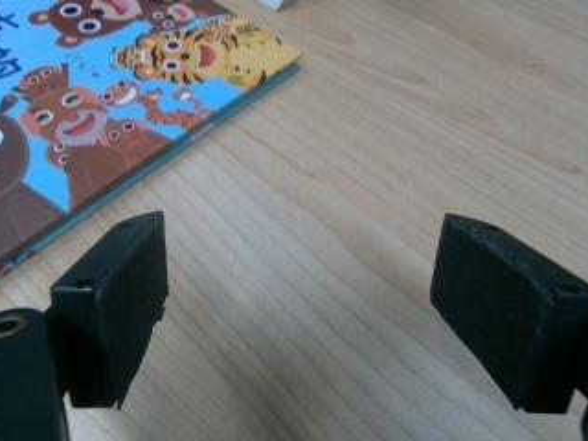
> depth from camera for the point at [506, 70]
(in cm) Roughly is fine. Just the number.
23
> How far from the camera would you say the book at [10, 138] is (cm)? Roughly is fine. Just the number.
15
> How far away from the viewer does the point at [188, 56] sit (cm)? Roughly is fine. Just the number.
19
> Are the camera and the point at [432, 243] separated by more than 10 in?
no
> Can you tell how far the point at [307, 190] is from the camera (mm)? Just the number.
172
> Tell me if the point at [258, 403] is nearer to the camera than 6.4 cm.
no
